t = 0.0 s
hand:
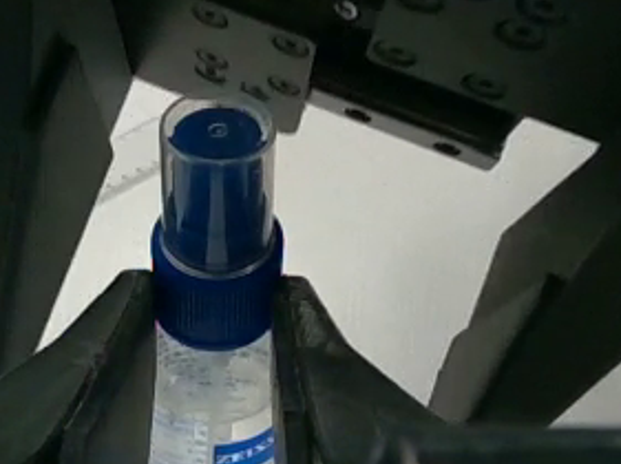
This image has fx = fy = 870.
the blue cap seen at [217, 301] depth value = 140 millimetres.
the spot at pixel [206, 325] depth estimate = 144 millimetres.
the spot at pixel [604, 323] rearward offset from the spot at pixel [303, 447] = 49 millimetres.
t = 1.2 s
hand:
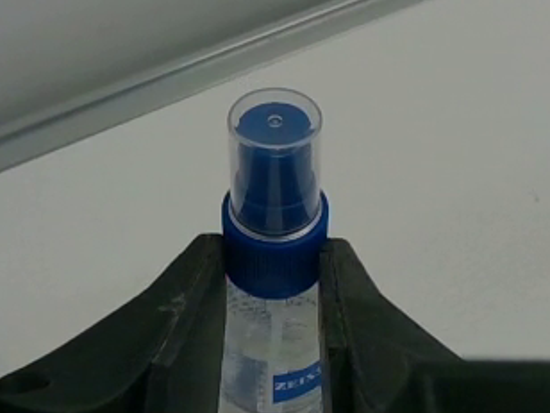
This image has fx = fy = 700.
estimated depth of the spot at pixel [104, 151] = 464 millimetres.
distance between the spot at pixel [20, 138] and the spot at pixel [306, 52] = 212 millimetres.
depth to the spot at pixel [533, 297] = 384 millimetres.
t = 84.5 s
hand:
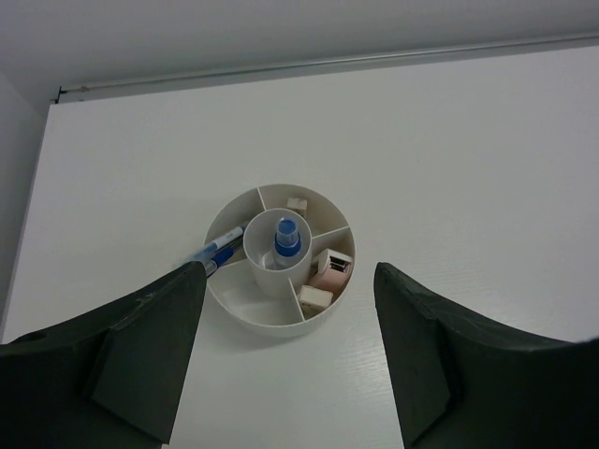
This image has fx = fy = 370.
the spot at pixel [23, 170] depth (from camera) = 601 millimetres.
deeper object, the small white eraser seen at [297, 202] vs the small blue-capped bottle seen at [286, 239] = The small white eraser.
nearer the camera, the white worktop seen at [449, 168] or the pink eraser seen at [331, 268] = The pink eraser.
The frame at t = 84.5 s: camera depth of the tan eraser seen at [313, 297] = 338 millimetres.
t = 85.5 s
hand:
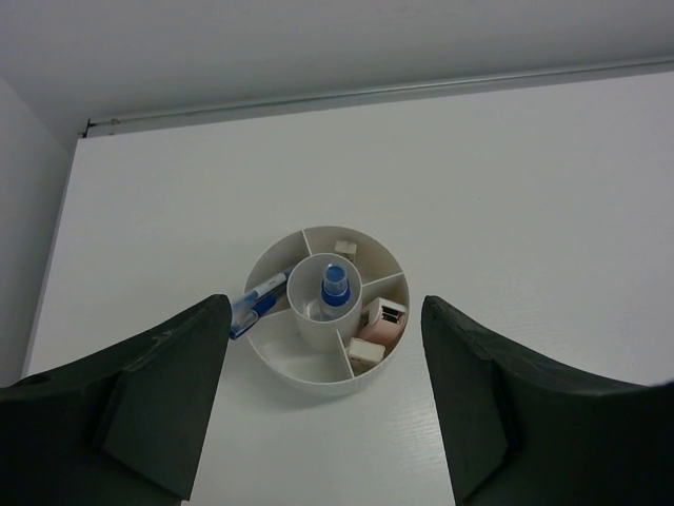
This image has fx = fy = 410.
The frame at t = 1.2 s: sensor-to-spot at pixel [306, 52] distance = 503 millimetres.
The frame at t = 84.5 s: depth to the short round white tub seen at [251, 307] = 417 millimetres.
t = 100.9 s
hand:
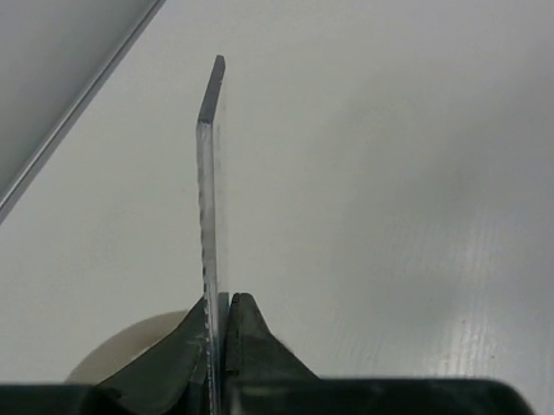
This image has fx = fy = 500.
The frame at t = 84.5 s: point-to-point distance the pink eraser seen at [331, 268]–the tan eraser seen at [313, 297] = 32 millimetres.
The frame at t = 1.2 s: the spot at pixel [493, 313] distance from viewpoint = 380 millimetres.
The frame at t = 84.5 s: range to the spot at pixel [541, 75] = 575 millimetres.
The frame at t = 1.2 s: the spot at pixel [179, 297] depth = 109 millimetres.
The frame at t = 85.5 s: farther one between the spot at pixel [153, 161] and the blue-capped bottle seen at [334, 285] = The spot at pixel [153, 161].
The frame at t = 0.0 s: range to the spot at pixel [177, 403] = 160 millimetres.
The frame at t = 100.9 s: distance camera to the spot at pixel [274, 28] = 561 millimetres.
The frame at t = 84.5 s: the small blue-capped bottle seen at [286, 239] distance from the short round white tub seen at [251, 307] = 154 millimetres.
